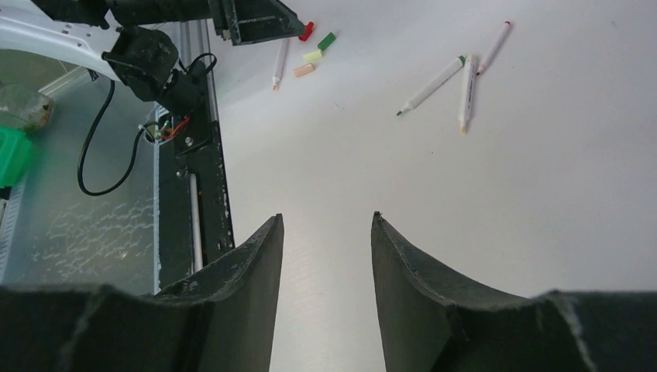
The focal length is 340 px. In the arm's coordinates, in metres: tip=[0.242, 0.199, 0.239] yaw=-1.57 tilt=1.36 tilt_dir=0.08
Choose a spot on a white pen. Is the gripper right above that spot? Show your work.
White pen: pixel (505, 30)
Where the gripper would land: (404, 295)
Gap right in the picture ≈ 0.159 m
Gap up in the picture ≈ 0.313 m
Picture right, in the arm's axes = (cos(yaw), sin(yaw)) = (cos(-1.57), sin(-1.57)) = (0.001, -1.000)
Picture up, in the arm's axes = (-sin(yaw), cos(yaw)) = (1.000, 0.001)
Move = gap right * picture right + gap up * picture up = 0.159 * (0.001, -1.000) + 0.313 * (1.000, 0.001) = (0.313, -0.159) m
Goal = tip + move = (0.242, 0.199) + (0.313, -0.159) = (0.555, 0.040) m
Distance to move = sqrt(0.313^2 + (-0.159)^2) = 0.351 m
Lined up (within 0.02 m)? 0.351 >= 0.02, so no
